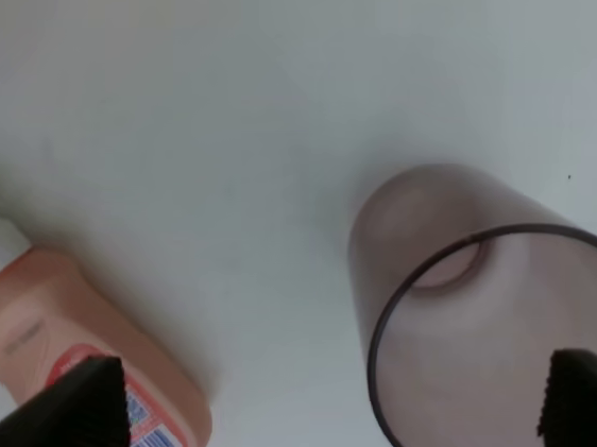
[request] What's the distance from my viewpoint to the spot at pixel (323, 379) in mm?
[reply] 250 millimetres.
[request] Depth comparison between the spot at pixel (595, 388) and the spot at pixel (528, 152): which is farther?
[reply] The spot at pixel (528, 152).
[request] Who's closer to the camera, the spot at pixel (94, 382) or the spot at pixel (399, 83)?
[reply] The spot at pixel (94, 382).
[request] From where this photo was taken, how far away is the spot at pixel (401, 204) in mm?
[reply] 218 millimetres.
